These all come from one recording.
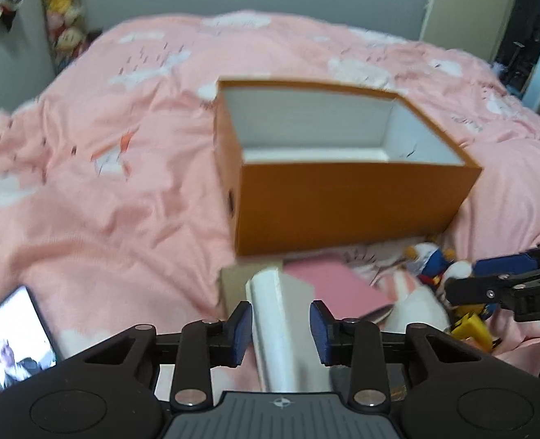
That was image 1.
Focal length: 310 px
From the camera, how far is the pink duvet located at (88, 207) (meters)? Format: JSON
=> {"result_m": 0.276}
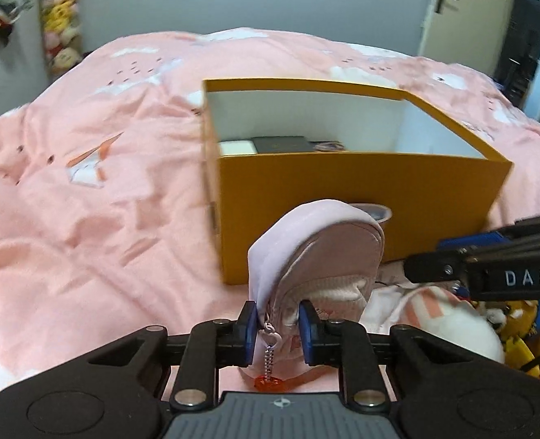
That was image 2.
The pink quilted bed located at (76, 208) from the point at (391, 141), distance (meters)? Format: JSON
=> {"result_m": 0.413}
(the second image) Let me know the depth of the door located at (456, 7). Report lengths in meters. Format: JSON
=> {"result_m": 1.353}
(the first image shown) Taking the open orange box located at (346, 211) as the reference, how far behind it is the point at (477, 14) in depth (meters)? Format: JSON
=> {"result_m": 0.921}
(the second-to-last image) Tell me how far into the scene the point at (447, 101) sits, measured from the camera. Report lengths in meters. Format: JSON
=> {"result_m": 0.536}
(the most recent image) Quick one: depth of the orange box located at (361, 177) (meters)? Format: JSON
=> {"result_m": 0.193}
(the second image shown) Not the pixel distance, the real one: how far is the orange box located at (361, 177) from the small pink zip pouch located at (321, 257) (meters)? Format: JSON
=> {"result_m": 0.085}
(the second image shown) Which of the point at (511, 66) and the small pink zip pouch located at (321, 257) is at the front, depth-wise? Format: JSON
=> {"result": "small pink zip pouch located at (321, 257)"}
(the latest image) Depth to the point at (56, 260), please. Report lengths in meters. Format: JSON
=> {"result_m": 0.161}
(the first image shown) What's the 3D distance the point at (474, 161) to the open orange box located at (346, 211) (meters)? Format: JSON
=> {"result_m": 0.165}
